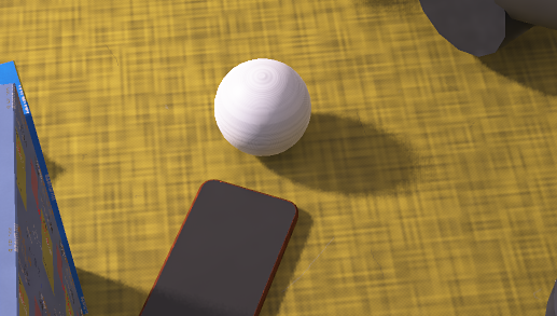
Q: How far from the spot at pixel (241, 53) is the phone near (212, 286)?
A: 8.1 in
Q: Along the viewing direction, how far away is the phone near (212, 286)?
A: 28.4 in
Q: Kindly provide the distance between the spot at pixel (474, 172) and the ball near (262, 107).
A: 6.2 in
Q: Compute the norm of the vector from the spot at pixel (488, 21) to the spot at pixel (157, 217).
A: 10.4 in
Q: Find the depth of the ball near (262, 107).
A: 29.3 in
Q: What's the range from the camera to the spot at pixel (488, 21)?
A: 30.9 in
